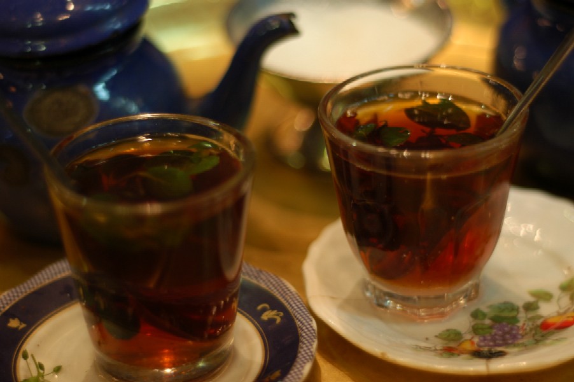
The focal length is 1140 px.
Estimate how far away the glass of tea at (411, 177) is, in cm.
41.1
